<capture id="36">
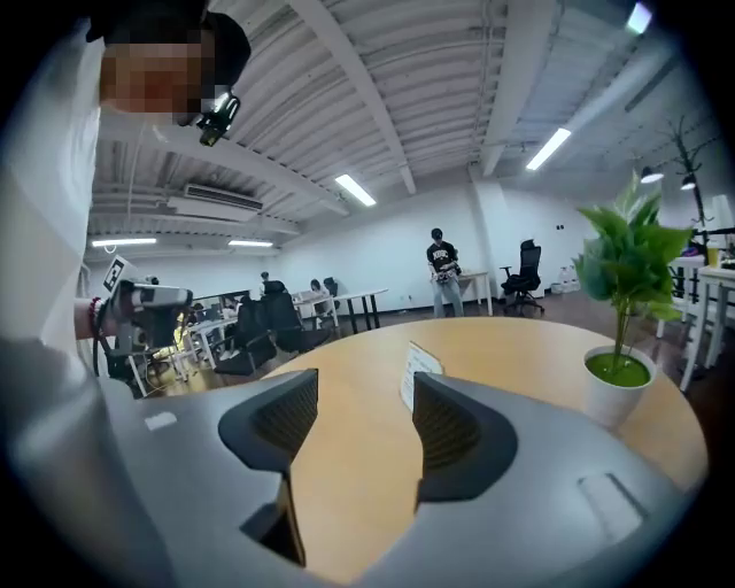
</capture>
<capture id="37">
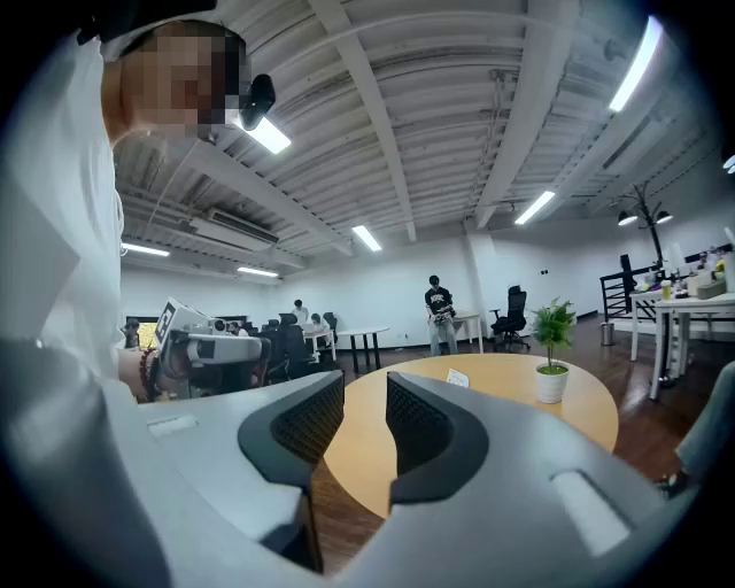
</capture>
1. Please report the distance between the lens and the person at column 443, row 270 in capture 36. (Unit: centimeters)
It's 262 cm away.
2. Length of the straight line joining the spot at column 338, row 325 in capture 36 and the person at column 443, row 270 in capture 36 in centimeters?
It comes to 268 cm.
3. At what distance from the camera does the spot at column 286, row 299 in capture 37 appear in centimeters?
Approximately 578 cm.
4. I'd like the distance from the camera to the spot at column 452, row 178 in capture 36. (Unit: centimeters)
331 cm from the camera.
